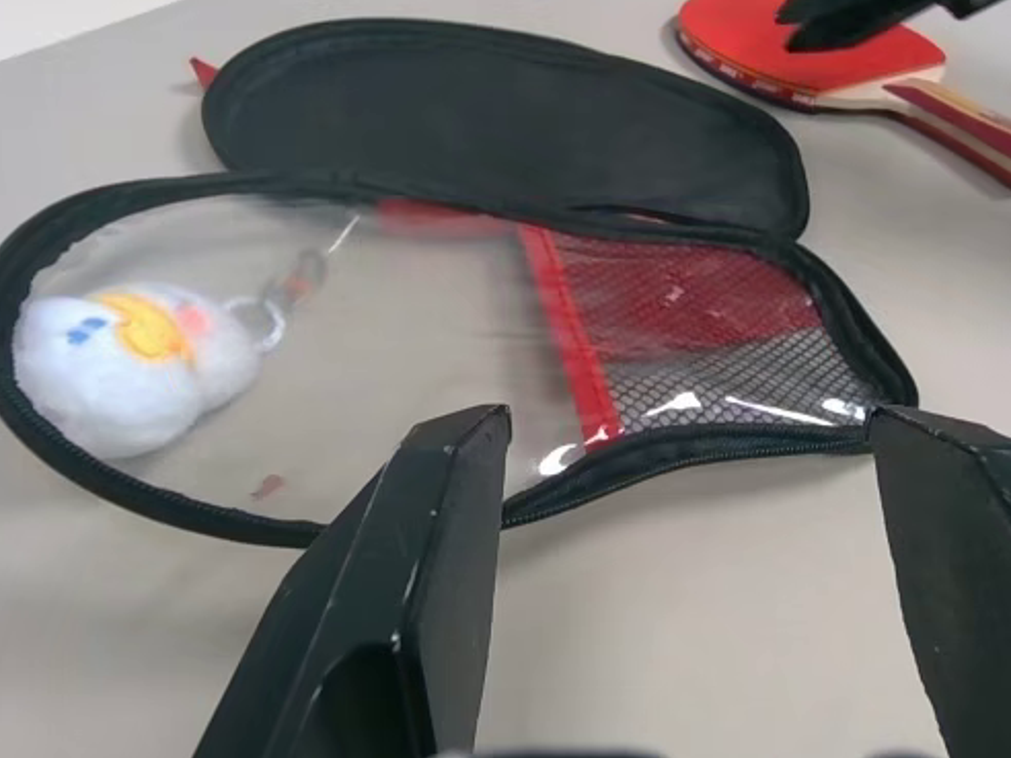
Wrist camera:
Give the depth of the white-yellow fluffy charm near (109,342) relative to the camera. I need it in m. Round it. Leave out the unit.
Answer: 0.20
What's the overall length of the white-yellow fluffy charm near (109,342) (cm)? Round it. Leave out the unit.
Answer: 6
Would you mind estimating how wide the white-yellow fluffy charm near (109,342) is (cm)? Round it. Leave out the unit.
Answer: 4
